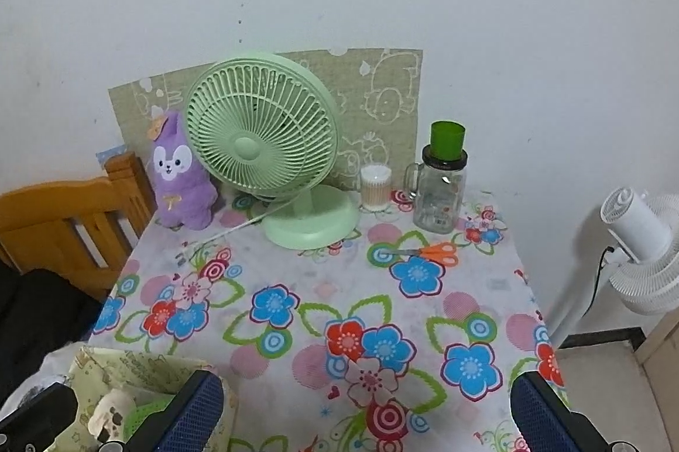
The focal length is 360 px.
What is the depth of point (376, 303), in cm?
51.4
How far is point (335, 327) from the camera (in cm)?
48.5
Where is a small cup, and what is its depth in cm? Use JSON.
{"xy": [373, 175], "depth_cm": 61.5}
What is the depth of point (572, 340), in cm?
123.2
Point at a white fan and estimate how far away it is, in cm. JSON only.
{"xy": [662, 260], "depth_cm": 55.9}
